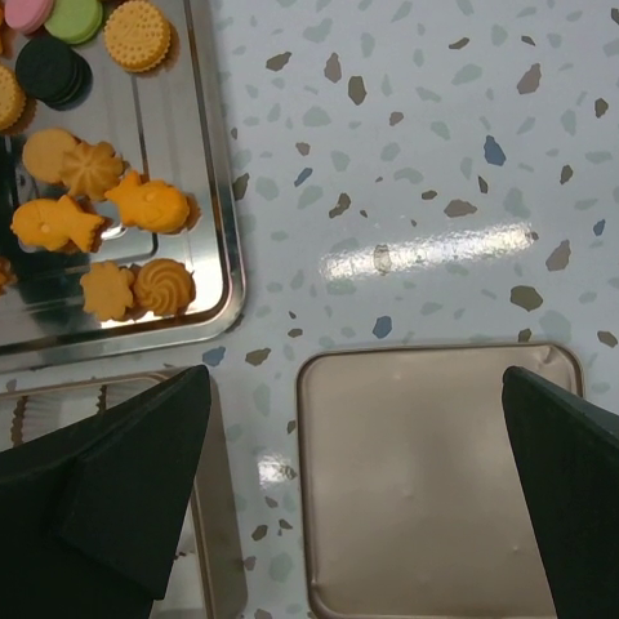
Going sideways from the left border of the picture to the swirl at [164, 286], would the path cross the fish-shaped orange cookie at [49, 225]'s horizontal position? Yes
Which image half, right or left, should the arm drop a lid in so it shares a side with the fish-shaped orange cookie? Left
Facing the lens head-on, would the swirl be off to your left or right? Right
